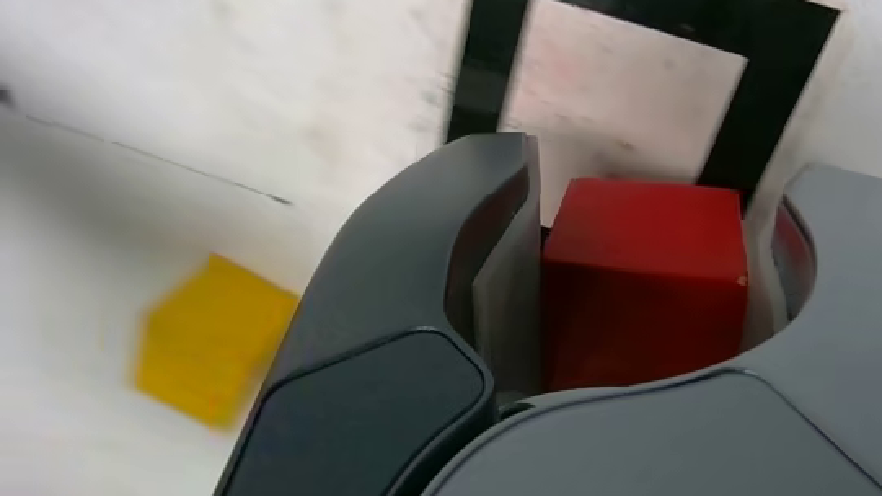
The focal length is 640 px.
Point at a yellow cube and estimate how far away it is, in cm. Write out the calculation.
Position in the image: (207, 338)
Edge pixels: (172, 407), (244, 268)
Apparent size = √((244 - 172)² + (407 - 268)²) = 157 px
True size ≈ 5.5 cm
Distance from the camera = focal length × true size / apparent size = 640 × 5.5 / 157 = 22.4 cm
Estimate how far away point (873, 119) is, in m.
0.17
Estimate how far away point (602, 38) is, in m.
0.18
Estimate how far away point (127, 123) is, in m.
0.23
